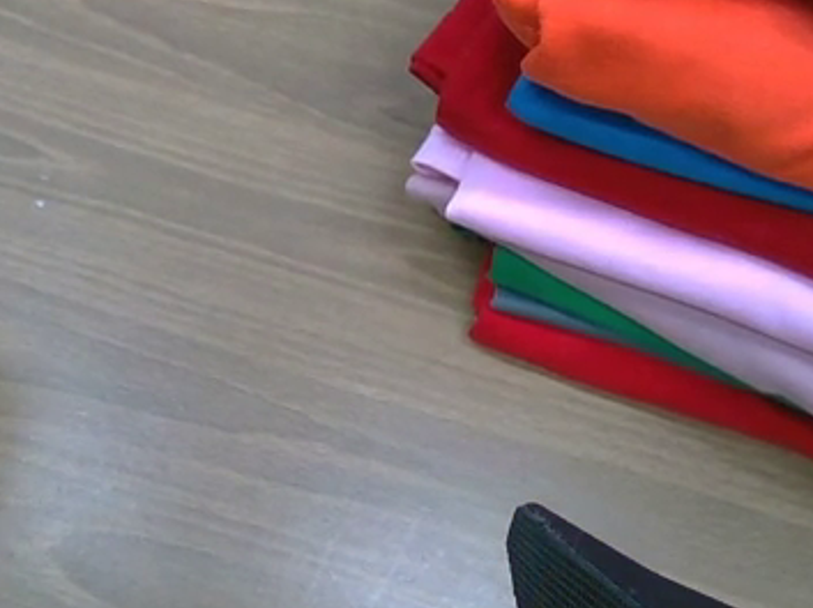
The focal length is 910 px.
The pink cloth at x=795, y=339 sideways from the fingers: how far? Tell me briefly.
0.156 meters to the right or so.
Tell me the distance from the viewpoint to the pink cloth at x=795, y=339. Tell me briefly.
Around 0.258 meters.
